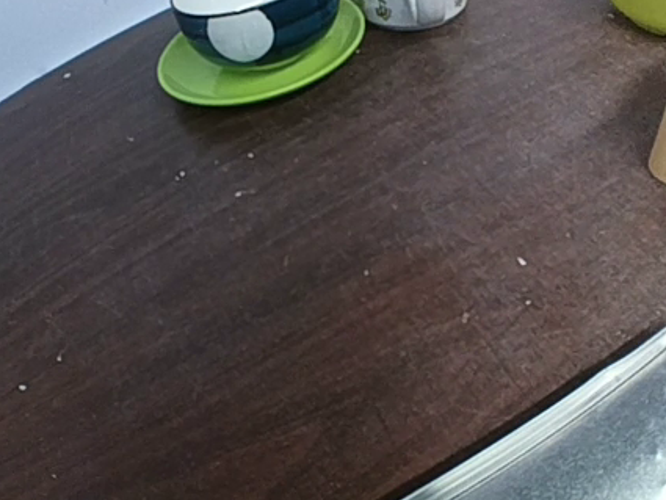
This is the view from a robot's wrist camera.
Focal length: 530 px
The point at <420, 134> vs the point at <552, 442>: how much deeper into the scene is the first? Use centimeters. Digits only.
11.2
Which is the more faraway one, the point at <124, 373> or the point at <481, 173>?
point at <481, 173>
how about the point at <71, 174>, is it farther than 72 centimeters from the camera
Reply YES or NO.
NO
